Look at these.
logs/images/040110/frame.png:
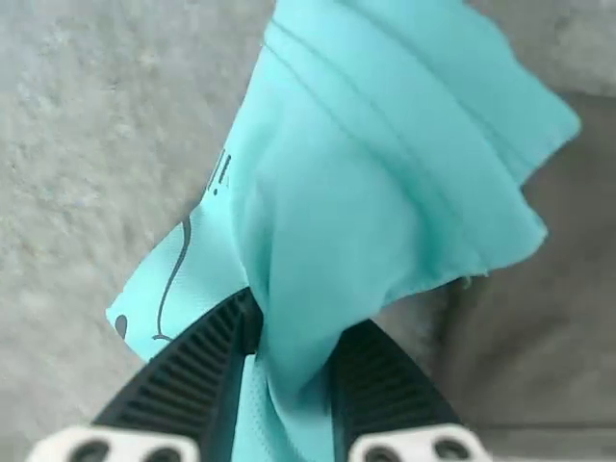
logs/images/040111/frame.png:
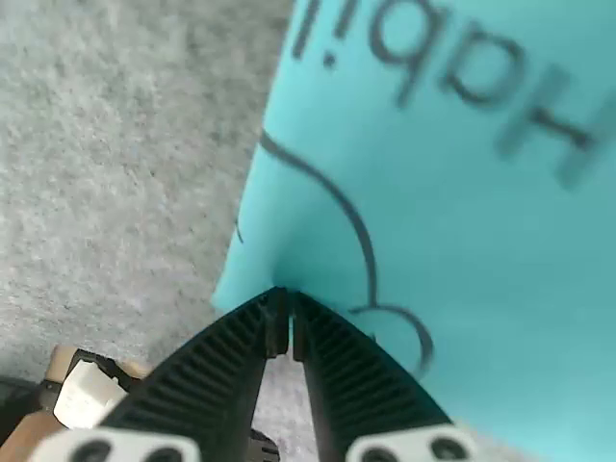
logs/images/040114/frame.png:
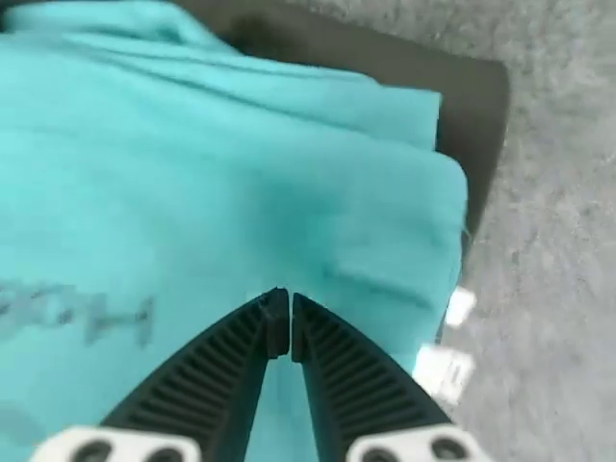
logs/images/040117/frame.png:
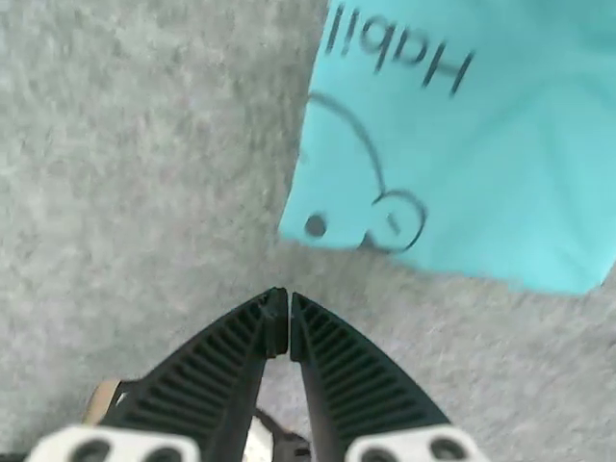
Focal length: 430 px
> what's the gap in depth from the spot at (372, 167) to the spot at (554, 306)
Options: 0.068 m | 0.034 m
0.068 m
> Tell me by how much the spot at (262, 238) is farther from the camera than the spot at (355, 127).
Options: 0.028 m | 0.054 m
0.054 m
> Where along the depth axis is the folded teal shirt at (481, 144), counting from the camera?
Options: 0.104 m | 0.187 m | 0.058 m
0.187 m
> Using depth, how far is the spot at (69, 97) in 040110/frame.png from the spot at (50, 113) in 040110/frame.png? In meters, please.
0.013 m
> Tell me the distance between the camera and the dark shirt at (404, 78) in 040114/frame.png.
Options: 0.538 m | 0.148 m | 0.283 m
0.148 m
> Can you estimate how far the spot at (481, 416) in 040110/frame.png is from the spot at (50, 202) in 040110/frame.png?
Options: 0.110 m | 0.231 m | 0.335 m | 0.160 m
0.231 m
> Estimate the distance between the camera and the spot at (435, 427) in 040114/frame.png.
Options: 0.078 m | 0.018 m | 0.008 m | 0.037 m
0.078 m
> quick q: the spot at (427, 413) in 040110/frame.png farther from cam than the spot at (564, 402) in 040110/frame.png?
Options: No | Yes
No
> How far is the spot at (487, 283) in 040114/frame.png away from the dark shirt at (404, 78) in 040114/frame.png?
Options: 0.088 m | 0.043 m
0.088 m
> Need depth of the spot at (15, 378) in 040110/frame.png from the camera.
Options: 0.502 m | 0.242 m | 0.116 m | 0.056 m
0.242 m
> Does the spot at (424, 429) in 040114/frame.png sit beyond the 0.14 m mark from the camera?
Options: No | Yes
No
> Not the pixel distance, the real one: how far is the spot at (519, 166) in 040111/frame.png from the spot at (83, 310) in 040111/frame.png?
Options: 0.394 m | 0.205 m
0.205 m
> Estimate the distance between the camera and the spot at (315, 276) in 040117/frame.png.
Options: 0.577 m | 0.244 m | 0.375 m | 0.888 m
0.244 m
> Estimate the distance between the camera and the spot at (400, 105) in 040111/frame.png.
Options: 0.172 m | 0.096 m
0.096 m
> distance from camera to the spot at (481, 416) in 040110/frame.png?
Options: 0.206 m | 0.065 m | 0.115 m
0.206 m
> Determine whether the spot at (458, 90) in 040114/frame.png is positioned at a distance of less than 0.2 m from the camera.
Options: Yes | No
Yes
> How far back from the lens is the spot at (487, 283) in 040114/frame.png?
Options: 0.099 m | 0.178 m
0.178 m
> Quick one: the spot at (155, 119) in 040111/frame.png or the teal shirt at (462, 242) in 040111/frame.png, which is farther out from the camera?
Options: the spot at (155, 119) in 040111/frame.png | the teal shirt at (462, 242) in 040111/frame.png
the spot at (155, 119) in 040111/frame.png
